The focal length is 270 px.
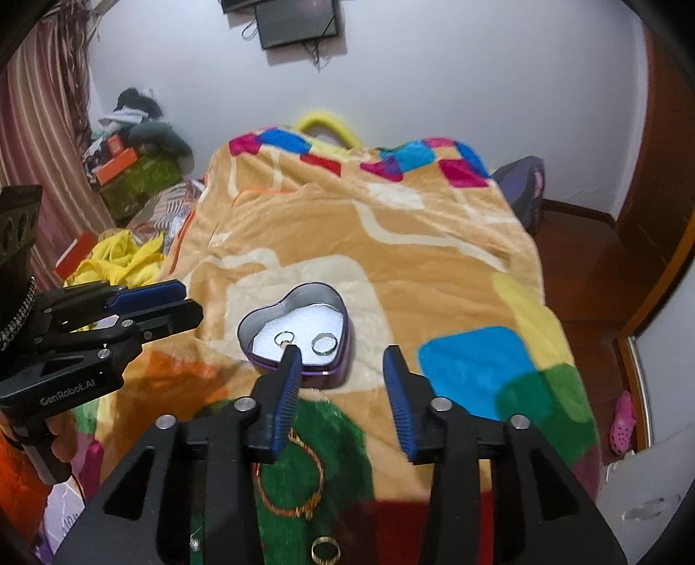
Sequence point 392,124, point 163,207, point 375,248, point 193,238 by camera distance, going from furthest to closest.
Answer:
point 392,124 > point 163,207 > point 193,238 > point 375,248

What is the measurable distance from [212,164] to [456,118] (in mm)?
1181

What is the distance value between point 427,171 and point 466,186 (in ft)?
0.359

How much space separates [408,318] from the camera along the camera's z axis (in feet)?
0.798

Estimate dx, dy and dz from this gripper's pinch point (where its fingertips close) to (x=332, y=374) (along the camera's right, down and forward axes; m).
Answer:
(-0.006, 0.029, 0.067)

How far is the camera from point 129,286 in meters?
0.476

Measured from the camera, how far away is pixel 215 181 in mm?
603

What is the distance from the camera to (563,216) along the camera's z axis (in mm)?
1255

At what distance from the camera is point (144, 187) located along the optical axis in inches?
49.04

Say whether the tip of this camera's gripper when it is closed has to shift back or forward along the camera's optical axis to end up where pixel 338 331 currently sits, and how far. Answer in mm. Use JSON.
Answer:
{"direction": "forward", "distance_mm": 96}

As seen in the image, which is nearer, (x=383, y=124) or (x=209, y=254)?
(x=209, y=254)

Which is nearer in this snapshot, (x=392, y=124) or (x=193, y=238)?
(x=193, y=238)

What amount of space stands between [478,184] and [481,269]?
38.0 centimetres

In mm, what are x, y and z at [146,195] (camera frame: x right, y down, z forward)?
(-987, -475, 1062)

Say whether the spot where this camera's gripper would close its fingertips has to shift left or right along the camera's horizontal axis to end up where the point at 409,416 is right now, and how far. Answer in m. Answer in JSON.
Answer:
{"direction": "right", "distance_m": 0.021}

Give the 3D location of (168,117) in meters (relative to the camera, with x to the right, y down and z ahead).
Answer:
(-1.121, -1.120, 1.241)

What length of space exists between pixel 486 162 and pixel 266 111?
1.256 m

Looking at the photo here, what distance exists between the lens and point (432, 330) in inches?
9.07

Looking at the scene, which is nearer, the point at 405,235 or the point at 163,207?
the point at 405,235

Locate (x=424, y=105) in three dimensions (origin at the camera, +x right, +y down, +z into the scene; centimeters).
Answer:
(43.0, -91.7, 107.5)

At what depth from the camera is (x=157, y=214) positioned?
3.121 feet

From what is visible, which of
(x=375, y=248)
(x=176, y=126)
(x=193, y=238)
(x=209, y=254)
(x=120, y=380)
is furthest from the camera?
(x=176, y=126)

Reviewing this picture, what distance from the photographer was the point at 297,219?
35.0cm

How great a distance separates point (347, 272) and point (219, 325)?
0.154 m

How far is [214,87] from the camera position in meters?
1.105

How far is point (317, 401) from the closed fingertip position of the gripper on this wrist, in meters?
0.087

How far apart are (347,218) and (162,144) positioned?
5.443 ft
